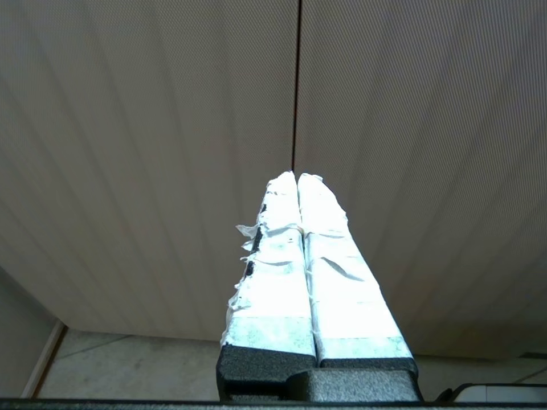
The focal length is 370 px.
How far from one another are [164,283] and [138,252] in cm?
8.3

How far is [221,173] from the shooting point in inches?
13.83

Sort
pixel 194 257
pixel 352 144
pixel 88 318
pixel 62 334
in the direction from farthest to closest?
pixel 62 334
pixel 88 318
pixel 194 257
pixel 352 144

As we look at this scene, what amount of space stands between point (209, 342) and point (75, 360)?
0.896ft

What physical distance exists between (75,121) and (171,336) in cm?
51.1

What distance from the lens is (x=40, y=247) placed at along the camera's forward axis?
490 millimetres

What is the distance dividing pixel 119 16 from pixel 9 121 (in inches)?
6.37

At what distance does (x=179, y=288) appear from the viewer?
1.789 feet

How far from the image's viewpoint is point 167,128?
0.316 meters

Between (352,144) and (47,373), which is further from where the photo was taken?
(47,373)

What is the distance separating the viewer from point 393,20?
0.776 ft

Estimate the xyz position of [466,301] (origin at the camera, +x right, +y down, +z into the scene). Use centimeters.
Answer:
(26.8, 13.4, 51.6)

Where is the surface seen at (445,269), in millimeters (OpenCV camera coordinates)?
(210, 78, 455)

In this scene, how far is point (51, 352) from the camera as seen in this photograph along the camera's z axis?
2.378ft

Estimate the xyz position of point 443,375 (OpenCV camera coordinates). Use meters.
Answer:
(0.325, 0.328, 0.709)

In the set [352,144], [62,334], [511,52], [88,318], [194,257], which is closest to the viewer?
[511,52]

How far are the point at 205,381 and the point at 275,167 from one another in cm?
53.8

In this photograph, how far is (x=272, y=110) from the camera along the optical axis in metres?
0.294

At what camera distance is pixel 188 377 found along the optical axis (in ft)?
2.332

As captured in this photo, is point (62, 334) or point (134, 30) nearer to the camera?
point (134, 30)

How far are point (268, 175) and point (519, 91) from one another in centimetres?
20.7

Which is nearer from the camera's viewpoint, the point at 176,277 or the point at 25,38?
the point at 25,38

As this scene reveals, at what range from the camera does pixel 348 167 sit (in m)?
0.335
